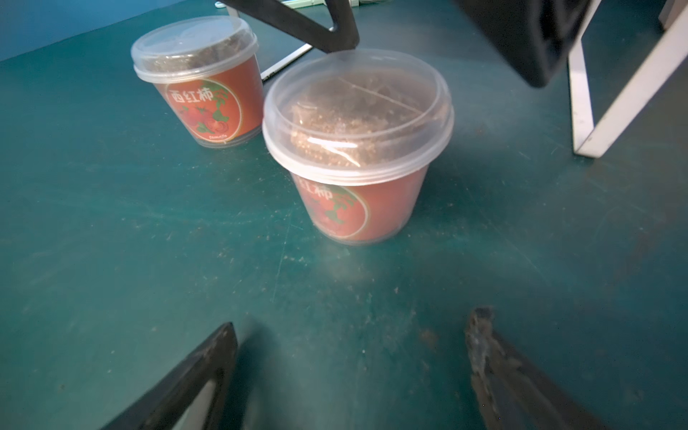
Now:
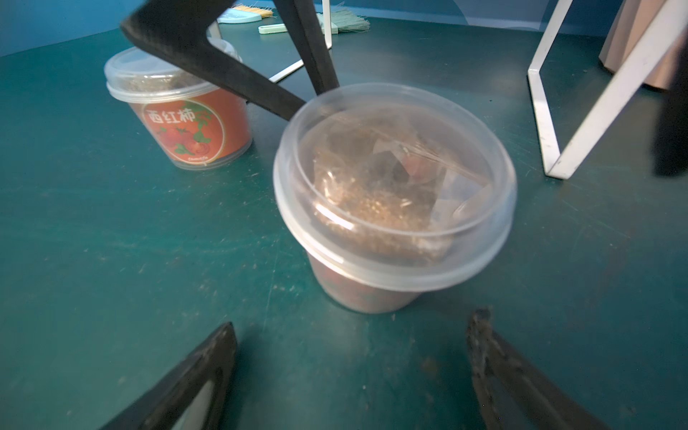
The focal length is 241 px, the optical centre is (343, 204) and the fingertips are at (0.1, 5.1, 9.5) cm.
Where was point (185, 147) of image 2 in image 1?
[206, 126]
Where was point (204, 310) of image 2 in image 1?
[222, 275]
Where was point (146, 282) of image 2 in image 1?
[172, 249]
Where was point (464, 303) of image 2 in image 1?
[469, 281]
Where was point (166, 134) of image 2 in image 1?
[188, 113]
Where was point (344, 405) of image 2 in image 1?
[344, 365]
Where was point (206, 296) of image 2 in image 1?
[224, 263]
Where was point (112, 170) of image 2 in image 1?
[144, 149]
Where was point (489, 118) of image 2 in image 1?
[516, 92]
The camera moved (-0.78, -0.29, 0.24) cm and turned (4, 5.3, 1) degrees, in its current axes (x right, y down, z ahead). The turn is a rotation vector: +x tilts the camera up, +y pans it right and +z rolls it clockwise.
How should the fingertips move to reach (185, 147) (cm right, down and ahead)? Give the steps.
Match in image 1: (206, 126)
Lens distortion: small
Without the rotation = (206, 126) rotated by (-4, -5.3, -1) degrees = (177, 143)
Shift in x = 177 - 185 = -8 px, too small to triangulate
Estimated depth: about 16.9 cm
Right of the camera: about -11.1 cm
Down from the camera: about -3.7 cm
From the fingertips = (right, down, depth) - fingertips = (-11.1, -3.7, 16.9) - (0.1, 5.1, 9.5) = (-11.2, -8.8, 7.4) cm
Between the fingers? no
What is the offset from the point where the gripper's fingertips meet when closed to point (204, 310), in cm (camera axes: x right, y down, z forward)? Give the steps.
Match in image 1: (222, 275)
Lens distortion: small
Without the rotation = (222, 275) rotated by (-4, -5.3, -1) degrees = (191, 301)
Shift in x = 191 - 204 = -13 px
Pixels from centre = 191 - 343 = -152 px
Depth = (focal length * move right - pixels from centre * move ahead) / shift = (241 * (-0.78) - (-152) * 0.24) / (-13) = (-187.98 - (-36.48)) / (-13) = -151.5 / (-13) = 11.7 cm
Right of the camera: about -6.8 cm
Down from the camera: about 4.8 cm
From the fingertips = (right, down, depth) - fingertips = (-6.8, 4.8, 11.7) - (0.1, 5.1, 9.5) = (-6.9, -0.3, 2.2) cm
Between the fingers? no
